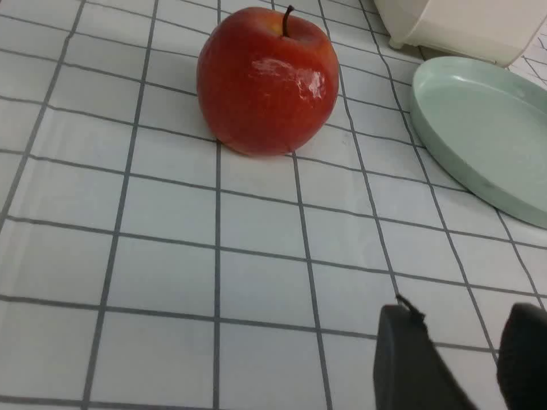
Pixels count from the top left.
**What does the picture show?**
A red apple sits on a white surface with a dark grid pattern, near a pale green plate and part of a cream-coloured object, with dark gripper fingers at the bottom right.

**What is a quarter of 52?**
A quarter of 52 is 13.

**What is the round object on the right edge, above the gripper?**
A pale green plate

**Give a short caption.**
Apple on a grid-patterned surface

**Judging by depth only, is the point at <390, 339> nearer to the viewer than the point at <232, 217>?**
Yes

